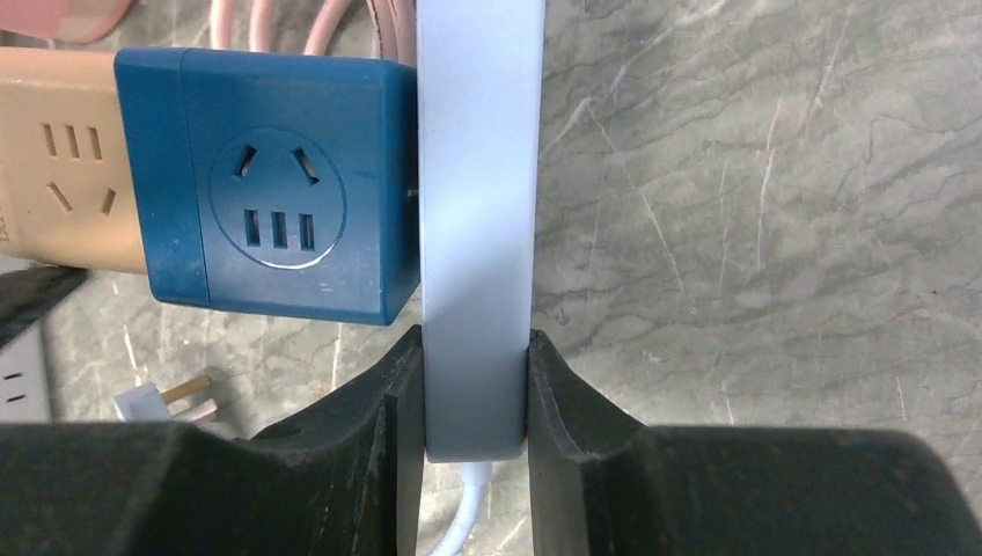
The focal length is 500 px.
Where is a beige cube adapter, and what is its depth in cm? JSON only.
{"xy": [70, 222], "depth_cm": 13.0}
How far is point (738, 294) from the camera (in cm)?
15.5
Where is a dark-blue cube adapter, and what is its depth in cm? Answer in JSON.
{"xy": [271, 136], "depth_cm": 10.5}
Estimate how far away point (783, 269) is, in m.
0.150
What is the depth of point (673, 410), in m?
0.167
